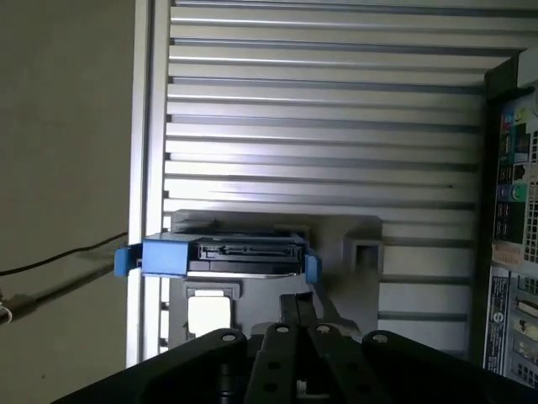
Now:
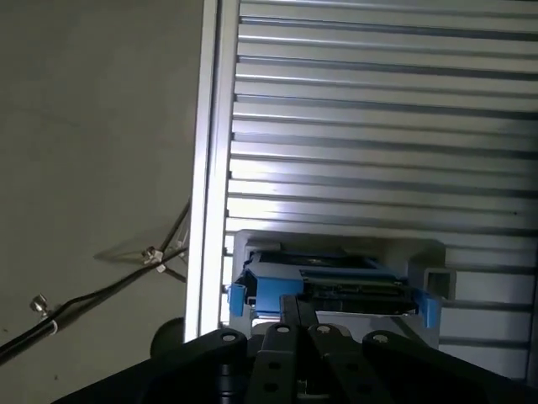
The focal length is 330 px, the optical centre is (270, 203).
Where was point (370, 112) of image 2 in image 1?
[304, 90]
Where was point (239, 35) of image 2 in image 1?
[173, 18]
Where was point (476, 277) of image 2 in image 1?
[414, 252]
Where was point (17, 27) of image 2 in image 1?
out of view
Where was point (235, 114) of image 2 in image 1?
[170, 96]
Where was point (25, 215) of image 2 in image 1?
[5, 215]
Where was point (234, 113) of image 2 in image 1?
[169, 95]
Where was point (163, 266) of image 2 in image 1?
hidden
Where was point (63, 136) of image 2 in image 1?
[42, 136]
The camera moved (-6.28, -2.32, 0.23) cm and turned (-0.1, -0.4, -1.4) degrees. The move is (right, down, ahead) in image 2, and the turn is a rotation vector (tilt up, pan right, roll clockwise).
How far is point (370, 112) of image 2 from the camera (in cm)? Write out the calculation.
Match in image 1: (304, 90)
Lens distortion: small
With the camera's turn undone = (304, 90) rotated by (0.1, 0.4, 1.4) degrees = (309, 90)
Parallax in x = 309 - 370 = -61 px
Pixels from centre = 309 - 270 = 39 px
Depth = (focal length * move right - pixels from centre * move ahead) / parallax = (330 * (-6.28) - 39 * 0.23) / (-61) = (-2072.4 - 8.97) / (-61) = -2081.37 / (-61) = 34.1 cm
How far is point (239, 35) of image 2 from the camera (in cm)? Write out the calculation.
Match in image 1: (173, 18)
Lens distortion: small
With the camera's turn undone = (173, 18) rotated by (0.1, 0.4, 1.4) degrees = (180, 15)
Parallax in x = 180 - 239 = -59 px
Pixels from centre = 180 - 270 = -90 px
Depth = (focal length * move right - pixels from centre * move ahead) / parallax = (330 * (-6.28) - (-90) * 0.23) / (-59) = (-2072.4 - (-20.7)) / (-59) = -2051.7 / (-59) = 34.8 cm
